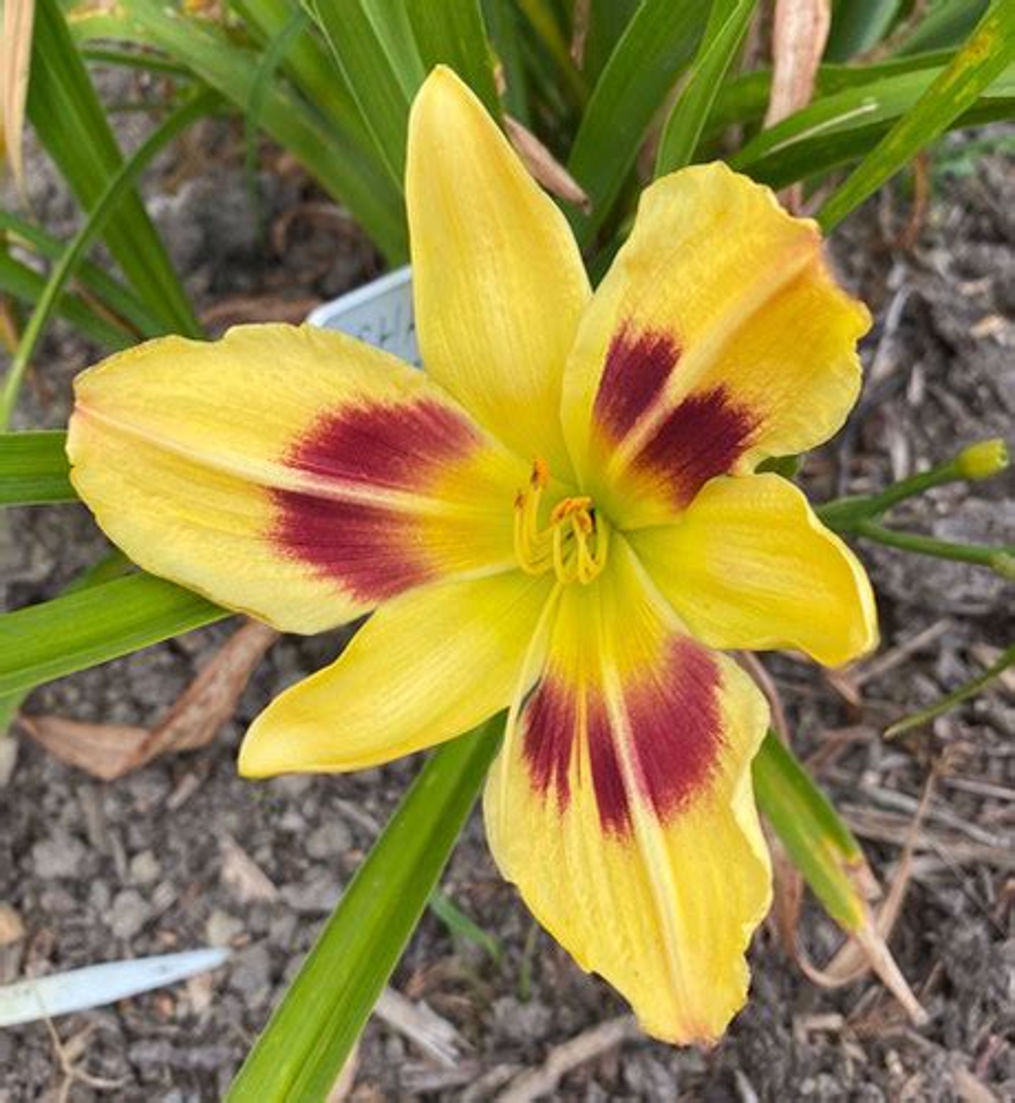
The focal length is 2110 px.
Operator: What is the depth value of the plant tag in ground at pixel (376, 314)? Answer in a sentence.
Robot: The z-distance from the camera to the plant tag in ground at pixel (376, 314) is 41.1 cm.
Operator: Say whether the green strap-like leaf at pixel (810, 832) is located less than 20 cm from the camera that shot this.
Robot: No.
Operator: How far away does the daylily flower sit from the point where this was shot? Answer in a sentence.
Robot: The daylily flower has a depth from the camera of 35.2 cm.
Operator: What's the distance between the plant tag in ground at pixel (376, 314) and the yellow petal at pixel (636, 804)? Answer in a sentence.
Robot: The yellow petal at pixel (636, 804) lies at a distance from the plant tag in ground at pixel (376, 314) of about 12.5 cm.
